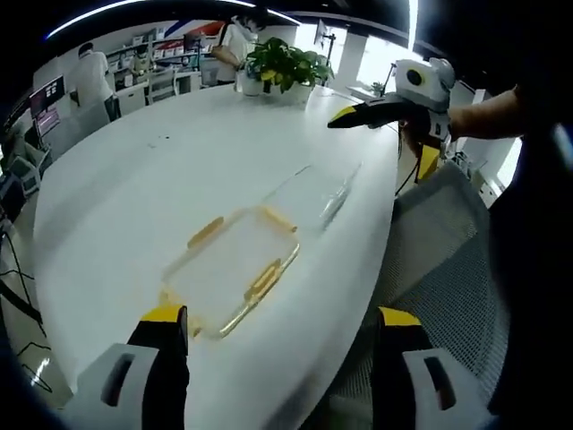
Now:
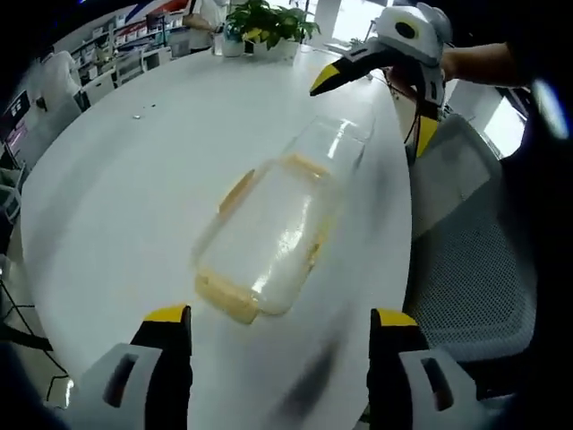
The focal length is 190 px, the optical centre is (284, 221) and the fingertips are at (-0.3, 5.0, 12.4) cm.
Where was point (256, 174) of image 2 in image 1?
[226, 221]
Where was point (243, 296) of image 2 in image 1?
[192, 315]
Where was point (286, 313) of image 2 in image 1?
[222, 337]
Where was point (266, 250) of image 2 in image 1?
[219, 284]
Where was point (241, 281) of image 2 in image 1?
[194, 303]
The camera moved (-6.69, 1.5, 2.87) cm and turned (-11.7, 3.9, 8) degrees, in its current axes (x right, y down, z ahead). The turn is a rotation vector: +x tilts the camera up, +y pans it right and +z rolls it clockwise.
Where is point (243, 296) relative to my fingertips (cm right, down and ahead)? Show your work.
In image 1: (192, 315)
Lens distortion: too large to triangulate
Estimated depth: about 16.1 cm
Right of the camera: about -3.8 cm
Down from the camera: about 6.9 cm
From the fingertips = (right, down, depth) - fingertips = (-3.8, 6.9, 16.1) - (-0.3, 5.0, 12.4) = (-3.5, 1.9, 3.7) cm
Would closing now pinch that exact spot? no
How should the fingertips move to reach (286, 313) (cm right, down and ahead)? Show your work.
In image 1: (222, 337)
Lens distortion: too large to triangulate
Estimated depth: about 16.0 cm
Right of the camera: about 0.2 cm
Down from the camera: about 8.5 cm
From the fingertips = (right, down, depth) - fingertips = (0.2, 8.5, 16.0) - (-0.3, 5.0, 12.4) = (0.5, 3.5, 3.6) cm
Would closing now pinch that exact spot? no
